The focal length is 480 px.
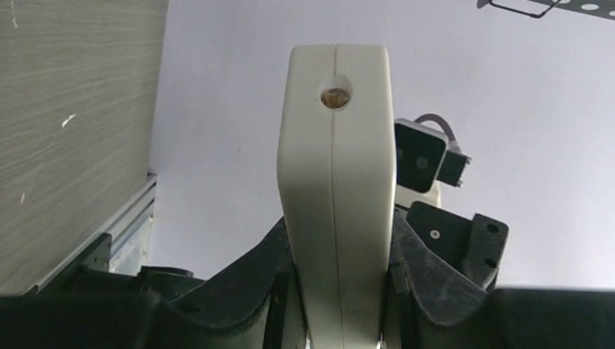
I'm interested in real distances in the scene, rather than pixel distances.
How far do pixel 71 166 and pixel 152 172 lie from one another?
12.24 inches

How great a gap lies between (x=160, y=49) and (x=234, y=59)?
0.354 ft

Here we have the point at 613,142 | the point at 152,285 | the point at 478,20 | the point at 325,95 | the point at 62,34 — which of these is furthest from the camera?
the point at 613,142

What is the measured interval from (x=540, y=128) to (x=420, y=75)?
0.768ft

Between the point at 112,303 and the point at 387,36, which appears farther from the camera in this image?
the point at 387,36

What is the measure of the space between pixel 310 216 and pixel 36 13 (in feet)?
1.257

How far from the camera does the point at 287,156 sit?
0.083 meters

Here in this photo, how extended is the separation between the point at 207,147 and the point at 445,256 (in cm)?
57.5

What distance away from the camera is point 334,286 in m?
0.111

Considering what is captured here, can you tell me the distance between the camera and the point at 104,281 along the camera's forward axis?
0.553m

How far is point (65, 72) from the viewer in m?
0.451

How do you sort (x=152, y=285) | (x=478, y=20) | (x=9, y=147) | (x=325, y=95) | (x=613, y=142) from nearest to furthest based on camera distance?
(x=325, y=95), (x=9, y=147), (x=152, y=285), (x=478, y=20), (x=613, y=142)

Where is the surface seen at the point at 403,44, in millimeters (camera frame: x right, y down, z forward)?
(154, -208, 754)

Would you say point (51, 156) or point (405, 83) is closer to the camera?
point (51, 156)

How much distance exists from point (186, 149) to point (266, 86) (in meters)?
0.166

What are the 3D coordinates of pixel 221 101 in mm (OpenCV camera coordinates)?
(-133, -117, 775)

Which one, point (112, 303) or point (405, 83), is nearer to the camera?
point (112, 303)

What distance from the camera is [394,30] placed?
2.451 ft

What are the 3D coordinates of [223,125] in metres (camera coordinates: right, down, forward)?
(-0.133, -0.079, 0.788)

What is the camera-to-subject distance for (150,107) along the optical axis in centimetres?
72.9

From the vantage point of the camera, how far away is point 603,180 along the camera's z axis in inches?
32.59

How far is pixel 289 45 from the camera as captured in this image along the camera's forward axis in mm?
753

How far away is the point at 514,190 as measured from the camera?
83.1 centimetres
